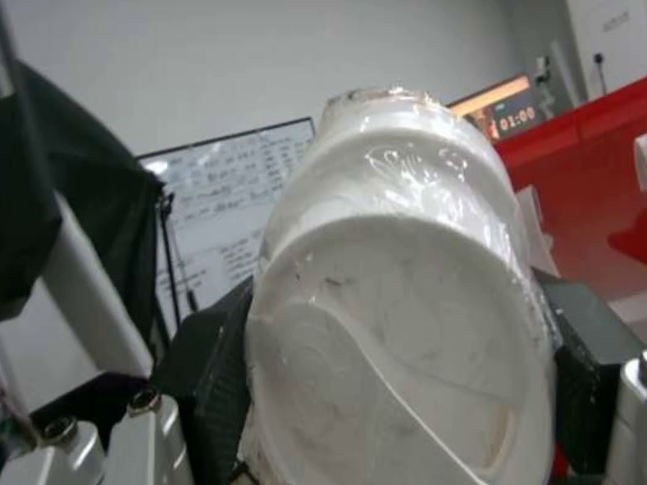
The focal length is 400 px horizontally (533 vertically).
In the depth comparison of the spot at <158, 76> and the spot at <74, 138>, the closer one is the spot at <74, 138>.
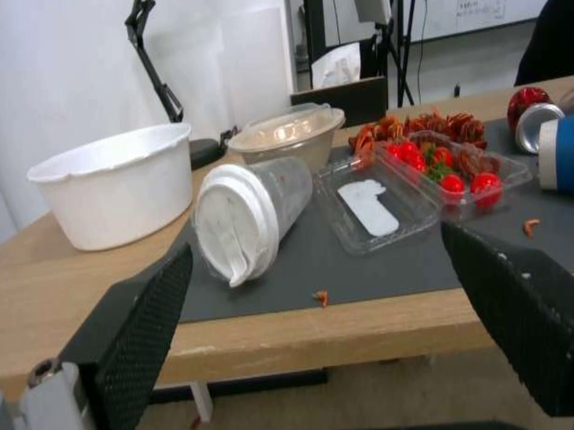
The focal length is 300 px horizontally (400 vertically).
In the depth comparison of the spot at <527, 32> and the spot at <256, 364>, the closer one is the spot at <256, 364>.
